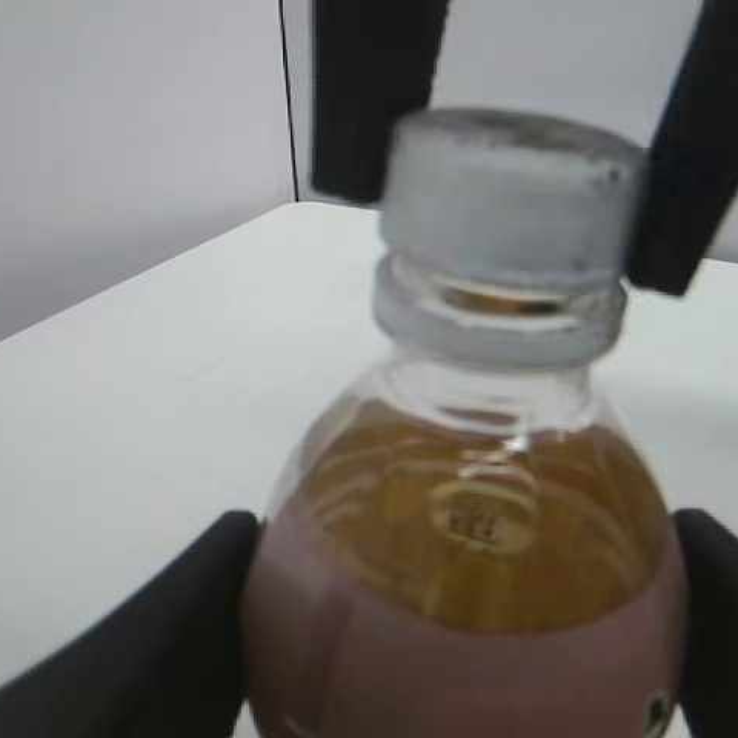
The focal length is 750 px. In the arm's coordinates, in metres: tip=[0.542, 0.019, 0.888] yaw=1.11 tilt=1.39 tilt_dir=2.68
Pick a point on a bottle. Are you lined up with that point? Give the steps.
Bottle: pixel (468, 572)
Spot straight below the gripper: (462, 566)
Gap right in the picture: about 0.000 m
Gap up in the picture: about -0.020 m
Picture right, in the arm's axes = (cos(yaw), sin(yaw)) = (cos(1.11), sin(1.11)) = (0.445, 0.896)
Picture up, in the arm's axes = (-sin(yaw), cos(yaw)) = (-0.896, 0.445)
Move = gap right * picture right + gap up * picture up = 0.000 * (0.445, 0.896) + (-0.020) * (-0.896, 0.445) = (0.018, -0.009) m
Target = tip + move = (0.542, 0.019) + (0.018, -0.009) = (0.560, 0.010) m
Length of the move = sqrt(0.018^2 + (-0.009)^2) = 0.02012 m
Lined up (within 0.02 m)? 0.02012 >= 0.02, so no
